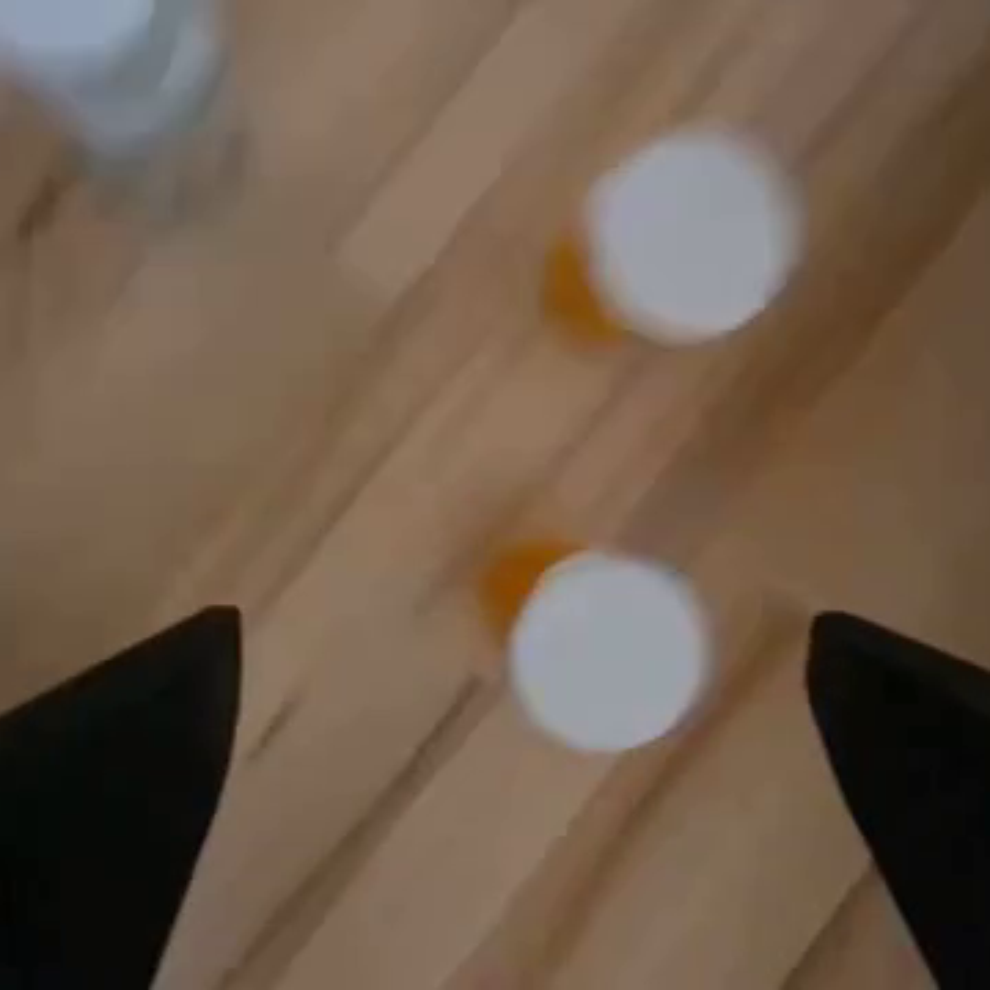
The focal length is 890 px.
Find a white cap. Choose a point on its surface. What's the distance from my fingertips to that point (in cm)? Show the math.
Where the fingertips would meet: at (545, 658), depth: about 11.0 cm
White cap: at (691, 207), depth: about 19.2 cm
Ahead = object depth - fingertip depth = 19.2 - 11.0 = 8.2 cm
Right of the fingertips: about 3.9 cm
Down from the fingertips: about -8.3 cm
Distance = sqrt(ahead^2 + right^2 + down^2) = sqrt(8.2^2 + 3.9^2 + (-8.3)^2) = 12.3 cm
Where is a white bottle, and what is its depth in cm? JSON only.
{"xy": [116, 59], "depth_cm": 16.1}
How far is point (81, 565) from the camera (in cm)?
24.6
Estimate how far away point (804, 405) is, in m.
0.269
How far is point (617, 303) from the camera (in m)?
0.194
